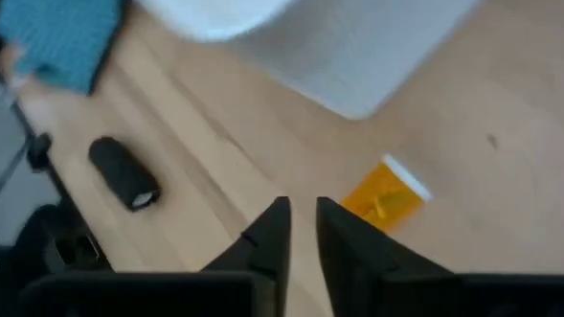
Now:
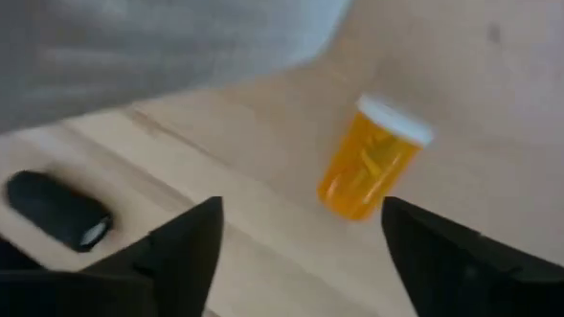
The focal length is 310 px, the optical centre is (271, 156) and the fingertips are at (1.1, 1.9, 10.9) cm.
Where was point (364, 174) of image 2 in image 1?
[373, 214]
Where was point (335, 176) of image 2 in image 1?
[350, 207]
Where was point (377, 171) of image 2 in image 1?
[384, 216]
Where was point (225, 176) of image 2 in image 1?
[263, 185]
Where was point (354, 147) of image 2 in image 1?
[371, 188]
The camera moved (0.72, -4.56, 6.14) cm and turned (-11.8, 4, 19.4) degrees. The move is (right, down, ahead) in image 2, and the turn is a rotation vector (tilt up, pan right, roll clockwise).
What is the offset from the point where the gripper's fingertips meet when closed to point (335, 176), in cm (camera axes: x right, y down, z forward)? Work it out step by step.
Same point in image 1: (350, 207)
Lens distortion: small
With the camera's turn undone = (350, 207) rotated by (11.8, -4, -19.4) degrees = (329, 119)
Shift in y = 119 − 176 = -57 px
Pixels from centre = 119 − 156 = -37 px
Depth = (focal length × move down − pixels from centre × move ahead) / shift = (310 × (-4.56) − (-37) × 6.14) / (-57) = (-1413.6 − (-227.18)) / (-57) = -1186.42 / (-57) = 20.8 cm
Right of the camera = (x − centre x) × depth / focal length = (335 − 271) × 20.8 / 310 = 4.3 cm
Down from the camera = (y − centre y) × depth / focal length = (176 − 156) × 20.8 / 310 = 1.3 cm
Offset = (right, down, depth) − fingertips = (4.3, 1.3, 20.8) − (1.1, 1.9, 10.9) = (3.2, -0.6, 9.9) cm
Between the fingers? no
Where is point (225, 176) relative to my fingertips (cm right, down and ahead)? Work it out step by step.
Same point in image 1: (263, 185)
Lens distortion: small
With the camera's turn undone = (263, 185) rotated by (11.8, -4, -19.4) degrees = (241, 127)
Shift in y = 127 − 176 = -49 px
Pixels from centre = 127 − 156 = -29 px
Depth = (focal length × move down − pixels from centre × move ahead) / shift = (310 × (-4.56) − (-29) × 6.14) / (-49) = (-1413.6 − (-178.06)) / (-49) = -1235.54 / (-49) = 25.2 cm
Right of the camera = (x − centre x) × depth / focal length = (225 − 271) × 25.2 / 310 = -3.7 cm
Down from the camera = (y − centre y) × depth / focal length = (176 − 156) × 25.2 / 310 = 1.6 cm
Offset = (right, down, depth) − fingertips = (-3.7, 1.6, 25.2) − (1.1, 1.9, 10.9) = (-4.8, -0.3, 14.3) cm
Between the fingers? no
